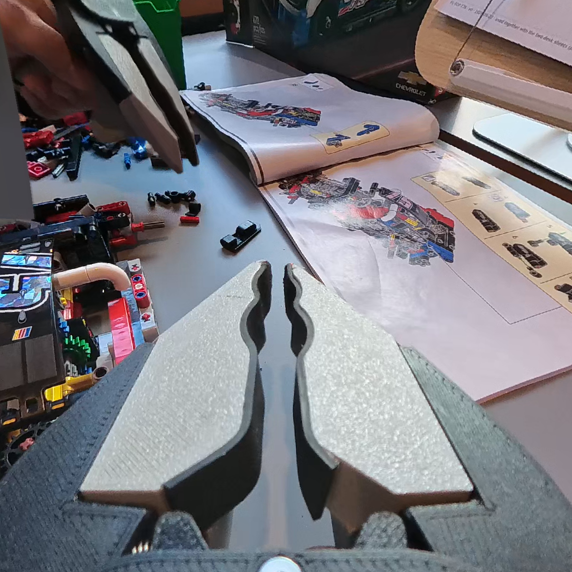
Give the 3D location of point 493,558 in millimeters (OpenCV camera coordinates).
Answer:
(29, 38, 55)

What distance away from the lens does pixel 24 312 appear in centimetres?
15.8

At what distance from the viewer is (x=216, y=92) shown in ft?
1.69

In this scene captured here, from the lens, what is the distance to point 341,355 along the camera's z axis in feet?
0.30

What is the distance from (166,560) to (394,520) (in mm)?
33

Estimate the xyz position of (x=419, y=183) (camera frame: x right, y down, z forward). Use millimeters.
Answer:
(113, -86, 352)

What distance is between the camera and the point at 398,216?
1.036ft

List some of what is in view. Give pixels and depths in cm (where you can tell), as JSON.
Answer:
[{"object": "model", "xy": [48, 320], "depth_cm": 15.7}, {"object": "pins", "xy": [170, 197], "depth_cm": 34.7}, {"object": "green bin", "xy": [162, 9]}, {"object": "open instruction booklet", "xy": [448, 242], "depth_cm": 29.2}]

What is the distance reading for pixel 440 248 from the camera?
0.946 feet

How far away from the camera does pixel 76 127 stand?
459 millimetres

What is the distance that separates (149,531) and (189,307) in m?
0.20

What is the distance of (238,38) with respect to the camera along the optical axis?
2.428ft

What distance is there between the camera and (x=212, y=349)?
0.306ft
